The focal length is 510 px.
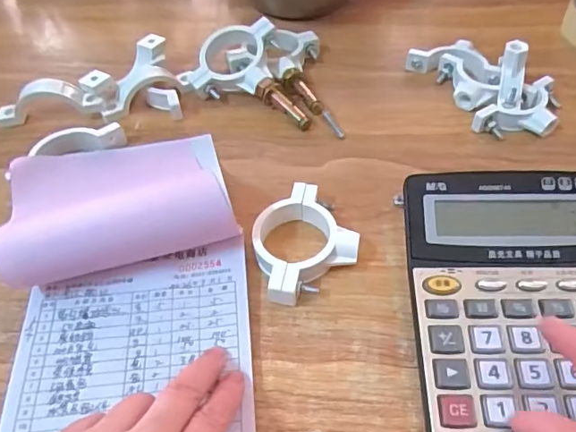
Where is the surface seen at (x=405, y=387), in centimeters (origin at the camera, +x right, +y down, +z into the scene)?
(6.6, 9.5, 27.8)

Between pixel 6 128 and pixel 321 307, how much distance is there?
310mm

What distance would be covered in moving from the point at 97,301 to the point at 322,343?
139mm

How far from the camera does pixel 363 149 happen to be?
405mm

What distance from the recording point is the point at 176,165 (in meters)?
0.40

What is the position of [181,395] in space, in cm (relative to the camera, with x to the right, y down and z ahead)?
(-5.0, 8.4, 24.0)

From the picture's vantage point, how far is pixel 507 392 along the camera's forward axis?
0.26m

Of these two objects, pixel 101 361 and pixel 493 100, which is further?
pixel 493 100

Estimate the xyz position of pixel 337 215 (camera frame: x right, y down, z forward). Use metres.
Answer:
(0.035, -0.001, 0.358)

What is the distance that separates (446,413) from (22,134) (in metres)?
0.39

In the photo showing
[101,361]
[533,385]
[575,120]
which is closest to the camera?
[533,385]

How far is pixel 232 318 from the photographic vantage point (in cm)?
30.4

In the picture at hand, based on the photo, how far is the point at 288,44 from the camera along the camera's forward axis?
485mm

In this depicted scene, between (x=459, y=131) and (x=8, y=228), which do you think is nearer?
(x=8, y=228)

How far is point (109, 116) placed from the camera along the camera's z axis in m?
0.44

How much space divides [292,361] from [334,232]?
0.283 feet

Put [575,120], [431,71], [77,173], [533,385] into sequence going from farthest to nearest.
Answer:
[431,71] → [575,120] → [77,173] → [533,385]

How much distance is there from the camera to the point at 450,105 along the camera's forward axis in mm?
436

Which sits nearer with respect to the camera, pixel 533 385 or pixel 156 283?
pixel 533 385

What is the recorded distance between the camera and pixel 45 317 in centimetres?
30.7

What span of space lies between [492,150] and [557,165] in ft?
0.17

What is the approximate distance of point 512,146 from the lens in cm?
40.1

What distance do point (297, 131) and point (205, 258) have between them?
151mm
